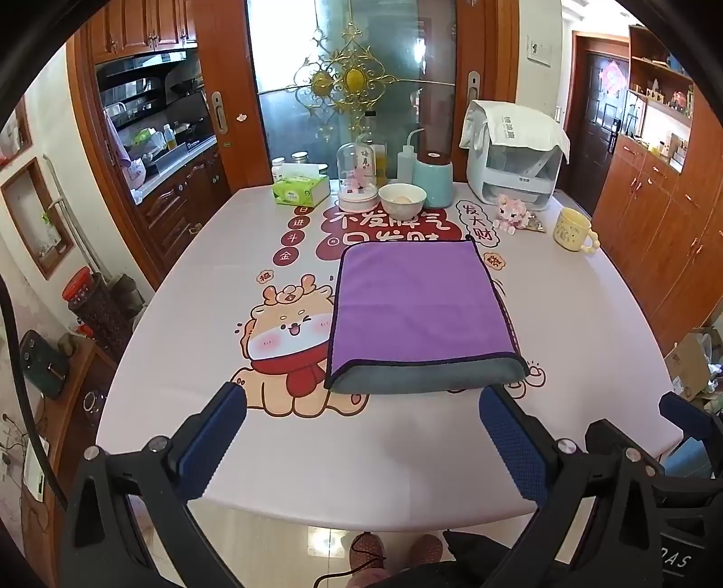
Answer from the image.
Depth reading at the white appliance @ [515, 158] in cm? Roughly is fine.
about 59 cm

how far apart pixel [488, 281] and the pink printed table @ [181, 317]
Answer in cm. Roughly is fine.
about 61 cm

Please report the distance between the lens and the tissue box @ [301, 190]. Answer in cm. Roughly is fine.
about 68 cm

